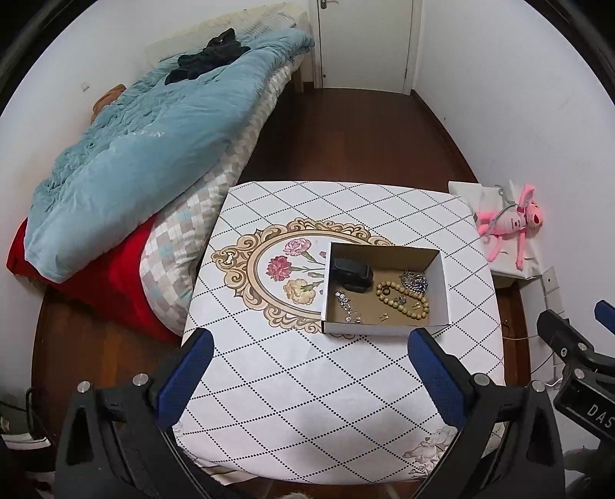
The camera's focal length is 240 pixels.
The pink plush toy at (511, 227) and the black case at (353, 273): which is further from the camera?
Answer: the pink plush toy
The white cardboard box at (384, 329) vs the blue quilt at (146, 146): is the first one nearer the camera?
Answer: yes
What's nearer the camera in this picture, the point at (107, 227) or the point at (408, 111)?
Answer: the point at (107, 227)
Tell me the distance from the viewpoint to the point at (152, 159). Measure in centimeters.
Answer: 37.7cm
Range to the table at (291, 402) (centimeters)?
Answer: 29.7cm
